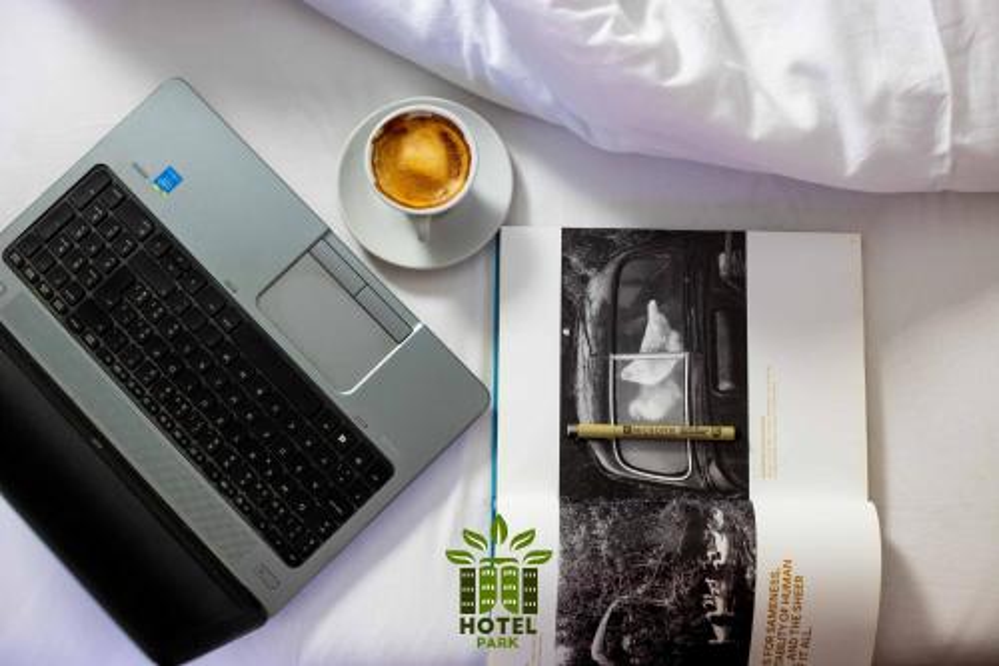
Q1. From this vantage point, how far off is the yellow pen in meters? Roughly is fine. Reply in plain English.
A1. It's about 1.16 m away.

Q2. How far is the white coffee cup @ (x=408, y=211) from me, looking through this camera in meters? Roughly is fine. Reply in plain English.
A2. Estimated at 1.11 m.

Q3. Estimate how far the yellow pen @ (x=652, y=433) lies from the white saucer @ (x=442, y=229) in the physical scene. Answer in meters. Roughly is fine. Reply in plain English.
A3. About 0.24 m, straight-line.

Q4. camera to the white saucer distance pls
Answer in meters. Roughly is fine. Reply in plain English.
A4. Maybe 1.17 m.

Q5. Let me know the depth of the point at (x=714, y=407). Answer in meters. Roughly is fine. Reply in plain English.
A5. 1.17 m or so.

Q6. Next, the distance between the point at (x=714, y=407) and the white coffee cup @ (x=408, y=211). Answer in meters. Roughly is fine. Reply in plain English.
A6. Around 0.29 m.

